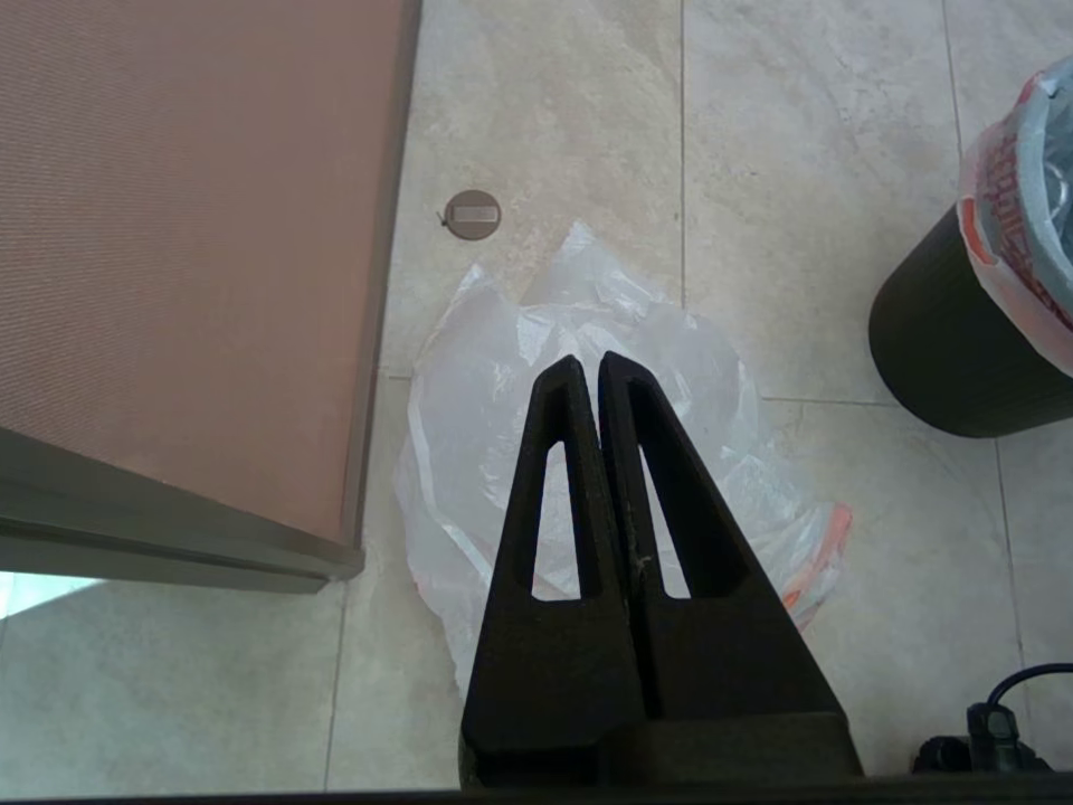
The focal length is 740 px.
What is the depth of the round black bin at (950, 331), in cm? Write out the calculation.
Real size ≈ 18.4 cm
Edge pixels: (895, 270), (1036, 425)
Size in pixels = √((1036 - 895)² + (425 - 270)²) = 210 px
Distance from the camera = focal length × real size / size in pixels = 740 × 18.4 / 210 = 64.8 cm
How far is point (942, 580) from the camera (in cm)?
68.5
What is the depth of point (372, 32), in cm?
64.7
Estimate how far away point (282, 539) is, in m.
0.420
